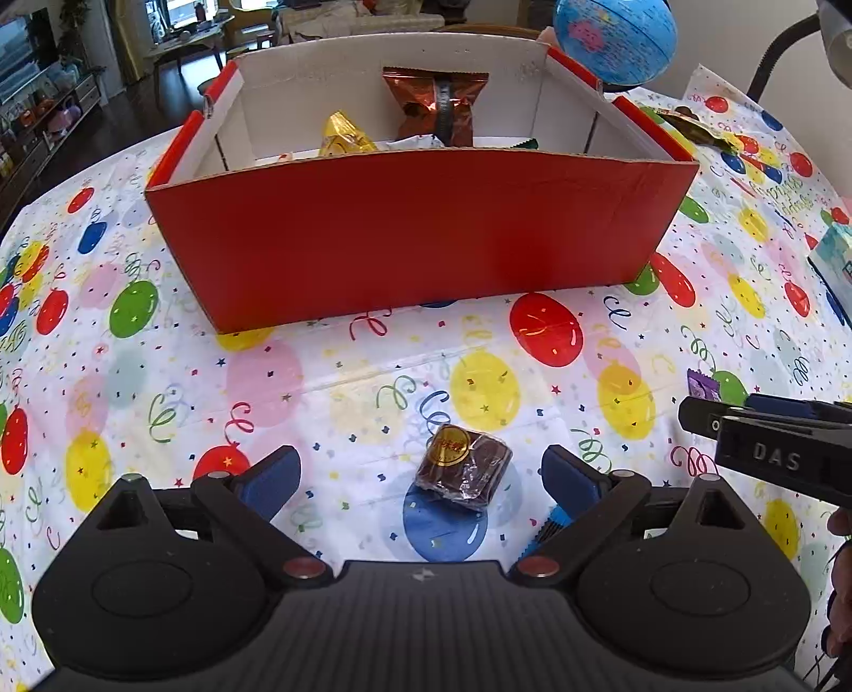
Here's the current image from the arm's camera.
Work out the camera-relative left/right, up/down and forward/back move that takes the red cardboard box located at <426, 234> to the spot where the brown wrapped cake located at <461, 464> is.
a. right 0.015 m / up 0.102 m / back 0.021 m b. right 0.015 m / down 0.102 m / back 0.021 m
-> b
Compared to the brown wrapped cake, which way vertically is the yellow packet in the image, down or up?
a. down b. up
-> b
Relative to where the yellow packet is, is the red cardboard box located at <426, 234> farther from the lens or closer to it?
a. closer b. farther
-> a
